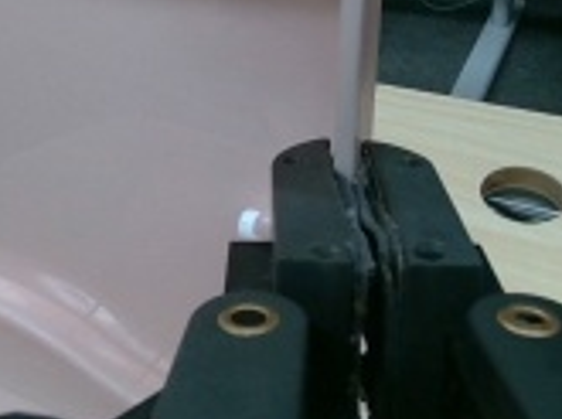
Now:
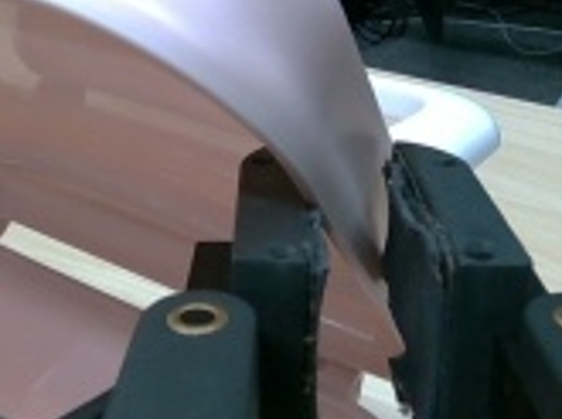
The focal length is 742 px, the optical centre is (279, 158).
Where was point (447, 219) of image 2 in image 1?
on the gripper
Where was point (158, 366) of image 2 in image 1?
on the gripper
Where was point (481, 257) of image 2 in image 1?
on the gripper
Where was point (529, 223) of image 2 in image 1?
hidden
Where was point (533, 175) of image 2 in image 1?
hidden
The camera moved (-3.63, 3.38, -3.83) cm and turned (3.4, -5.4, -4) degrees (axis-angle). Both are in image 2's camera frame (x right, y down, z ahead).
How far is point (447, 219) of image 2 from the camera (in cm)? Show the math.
In image 1: it moves with the camera, so can't triangulate
Depth ≈ 8.5 cm
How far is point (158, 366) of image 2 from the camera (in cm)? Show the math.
In image 1: it moves with the camera, so can't triangulate
Depth ≈ 6.3 cm
